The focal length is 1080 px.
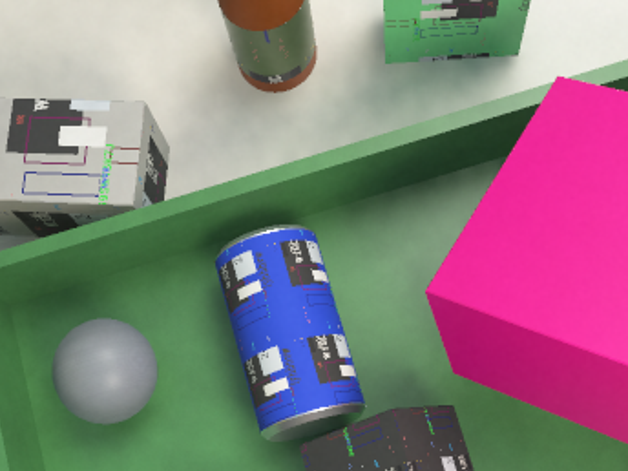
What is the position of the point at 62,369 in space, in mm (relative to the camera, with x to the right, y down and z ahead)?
(-153, 81, 643)

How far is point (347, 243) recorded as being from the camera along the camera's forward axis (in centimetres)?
71.7

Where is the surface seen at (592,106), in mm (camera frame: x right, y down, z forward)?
(143, -65, 579)

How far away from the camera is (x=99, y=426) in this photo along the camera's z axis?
2.268 ft

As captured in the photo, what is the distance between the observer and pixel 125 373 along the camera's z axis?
0.640 m

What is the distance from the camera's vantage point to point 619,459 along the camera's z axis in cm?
66.1

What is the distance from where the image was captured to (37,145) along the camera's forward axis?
2.217 ft

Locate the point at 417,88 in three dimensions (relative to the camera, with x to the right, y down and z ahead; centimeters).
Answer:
(6.9, -9.8, 75.0)

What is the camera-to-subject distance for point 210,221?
68.4 cm

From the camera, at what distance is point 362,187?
27.72 inches

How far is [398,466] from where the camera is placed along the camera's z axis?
0.582 m

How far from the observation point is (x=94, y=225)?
658 millimetres
